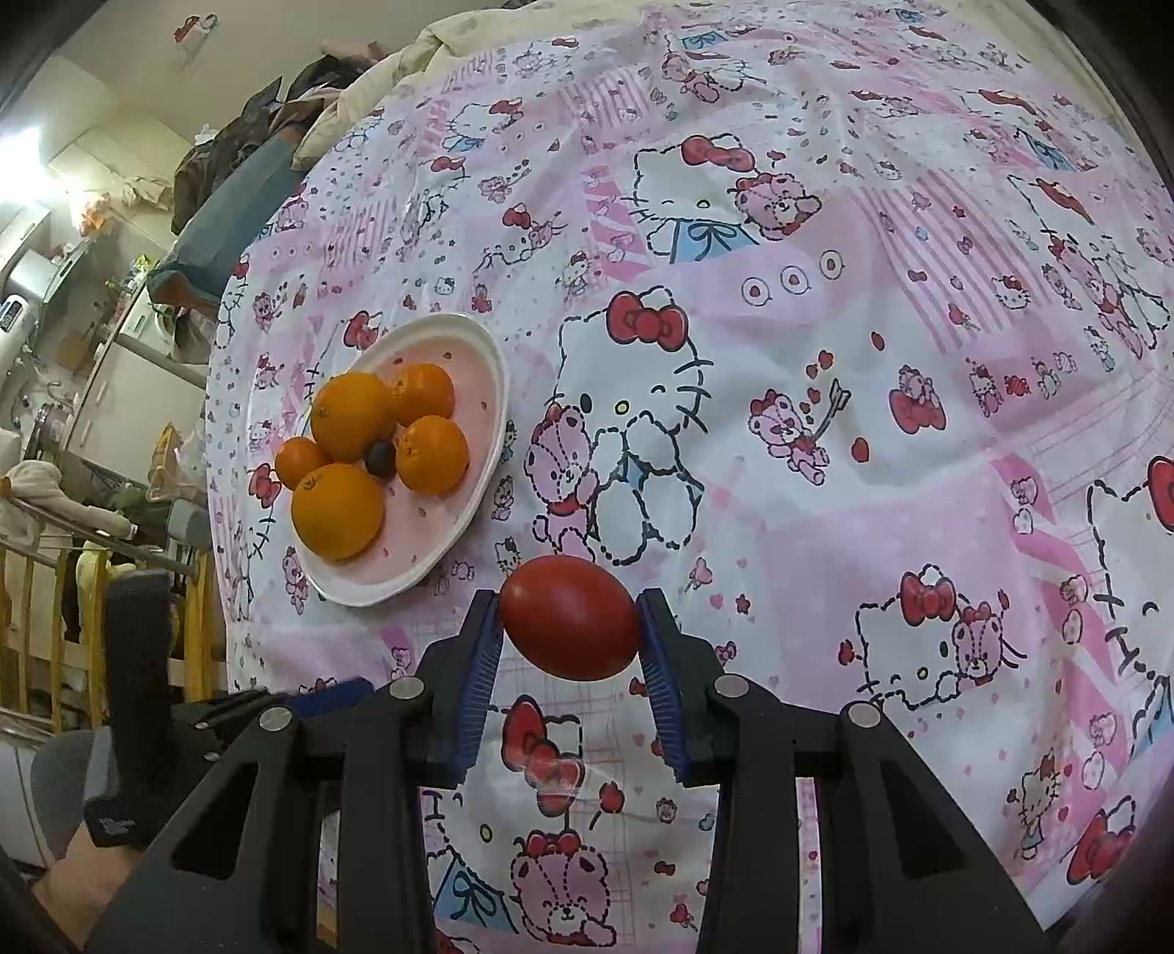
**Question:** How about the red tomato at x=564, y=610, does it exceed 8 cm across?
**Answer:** No

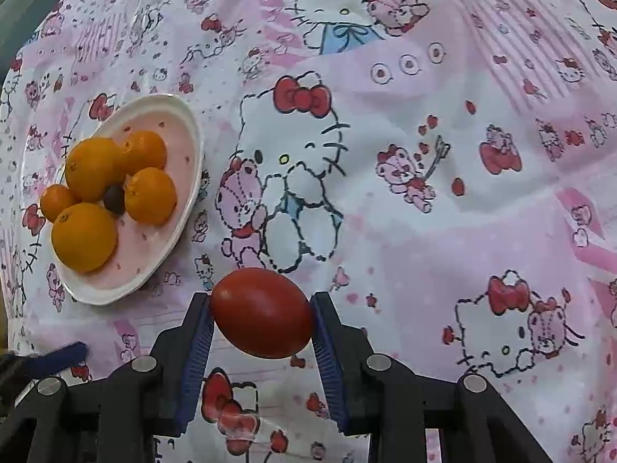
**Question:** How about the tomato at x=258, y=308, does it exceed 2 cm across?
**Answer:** Yes

